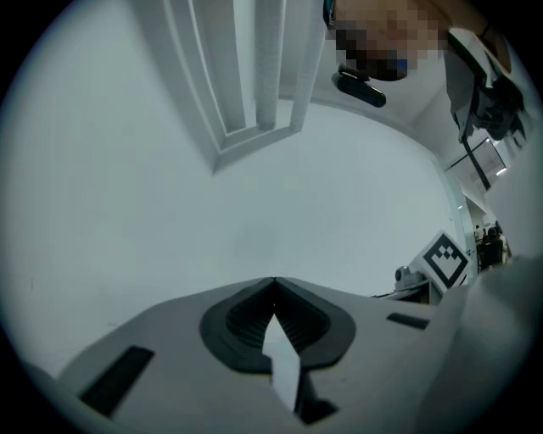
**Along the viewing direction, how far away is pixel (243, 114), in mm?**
Approximately 687 mm.

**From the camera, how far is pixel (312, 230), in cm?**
Approximately 56.7 cm.

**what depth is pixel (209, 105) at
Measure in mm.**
Approximately 479 mm.

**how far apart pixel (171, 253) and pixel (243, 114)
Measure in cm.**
Approximately 86.8 cm.

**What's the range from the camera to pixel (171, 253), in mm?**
Approximately 369 mm.

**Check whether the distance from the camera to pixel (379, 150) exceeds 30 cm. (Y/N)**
Y.

